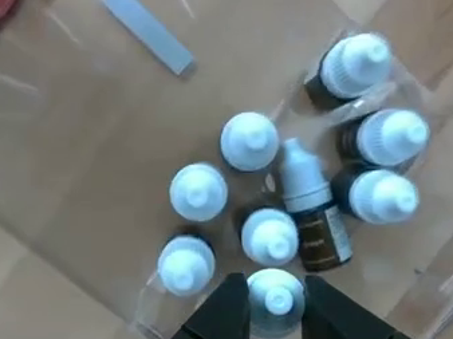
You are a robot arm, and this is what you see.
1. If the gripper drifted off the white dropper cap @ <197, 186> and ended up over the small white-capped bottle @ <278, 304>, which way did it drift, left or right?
Right.
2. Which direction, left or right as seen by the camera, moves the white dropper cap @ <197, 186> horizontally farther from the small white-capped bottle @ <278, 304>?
Left.
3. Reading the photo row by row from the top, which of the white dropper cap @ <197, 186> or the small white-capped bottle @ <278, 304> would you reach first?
The white dropper cap.
